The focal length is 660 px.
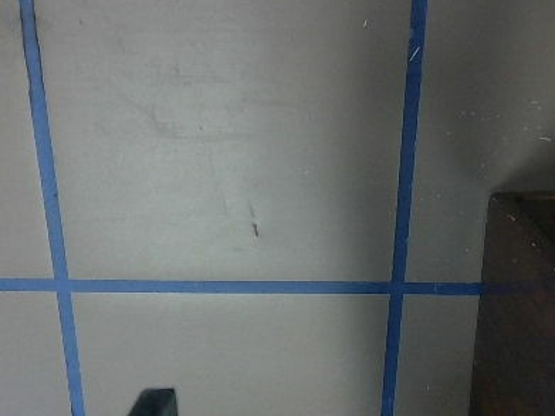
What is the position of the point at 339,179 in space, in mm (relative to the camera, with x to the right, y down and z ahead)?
(43, -19, 450)

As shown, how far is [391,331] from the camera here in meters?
0.487

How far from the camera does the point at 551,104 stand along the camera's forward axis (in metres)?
0.428

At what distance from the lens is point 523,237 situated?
0.380 m

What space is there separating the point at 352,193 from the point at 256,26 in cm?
12.6

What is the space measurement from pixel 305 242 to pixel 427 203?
8.9 cm

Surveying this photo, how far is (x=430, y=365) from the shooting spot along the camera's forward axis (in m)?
0.496

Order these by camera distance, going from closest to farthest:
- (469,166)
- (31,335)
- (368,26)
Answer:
(368,26)
(469,166)
(31,335)

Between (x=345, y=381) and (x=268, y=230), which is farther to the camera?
(x=345, y=381)

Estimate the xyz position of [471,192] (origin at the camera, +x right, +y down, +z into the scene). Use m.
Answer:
(0.134, -0.011, 0.450)

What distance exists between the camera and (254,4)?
41.6 cm

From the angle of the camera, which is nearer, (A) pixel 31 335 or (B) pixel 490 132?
(B) pixel 490 132

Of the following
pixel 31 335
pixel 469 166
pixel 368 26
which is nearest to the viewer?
pixel 368 26

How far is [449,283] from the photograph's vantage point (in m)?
0.473

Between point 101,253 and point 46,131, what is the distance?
90 millimetres

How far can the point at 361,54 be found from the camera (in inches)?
16.65

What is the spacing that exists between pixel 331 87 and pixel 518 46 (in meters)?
0.122

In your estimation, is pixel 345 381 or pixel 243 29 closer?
pixel 243 29

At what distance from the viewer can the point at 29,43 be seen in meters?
0.429

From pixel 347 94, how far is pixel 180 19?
0.372 ft

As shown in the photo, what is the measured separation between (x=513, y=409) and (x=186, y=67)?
29.7 cm

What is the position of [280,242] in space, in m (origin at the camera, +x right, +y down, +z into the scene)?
(0.002, 0.024, 0.467)

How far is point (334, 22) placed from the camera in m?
0.417
